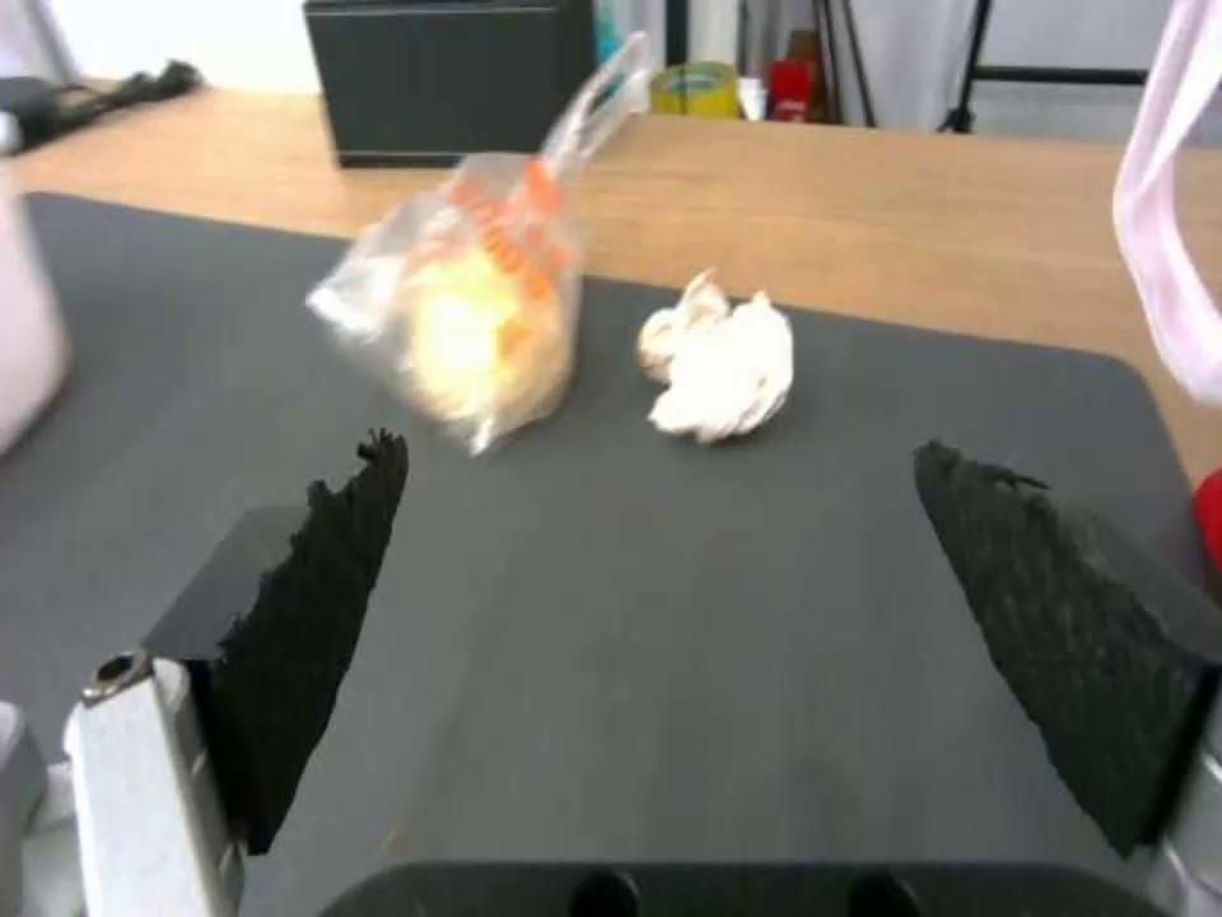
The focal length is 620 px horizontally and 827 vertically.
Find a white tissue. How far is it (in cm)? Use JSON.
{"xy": [723, 358], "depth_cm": 26.6}
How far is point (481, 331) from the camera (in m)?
0.263
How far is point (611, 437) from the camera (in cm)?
28.2
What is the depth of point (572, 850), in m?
0.175
